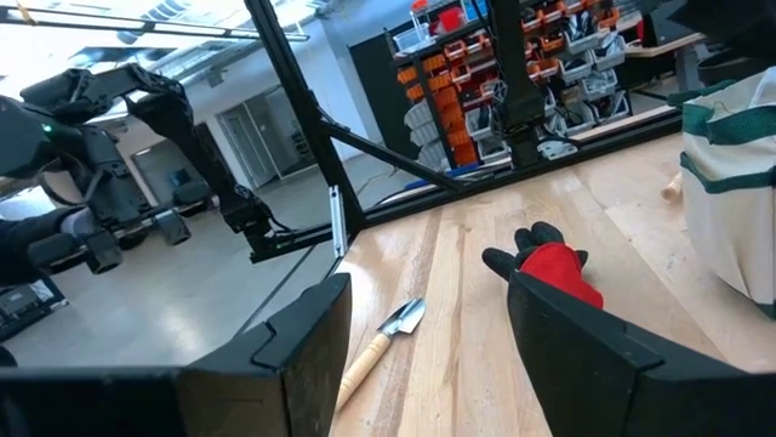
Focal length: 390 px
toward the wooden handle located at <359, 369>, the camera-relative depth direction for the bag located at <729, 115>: farther
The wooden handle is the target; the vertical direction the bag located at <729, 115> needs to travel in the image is down.
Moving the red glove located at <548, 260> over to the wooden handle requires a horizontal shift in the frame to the left.
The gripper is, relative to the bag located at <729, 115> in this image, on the left.
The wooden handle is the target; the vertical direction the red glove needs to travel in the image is down.
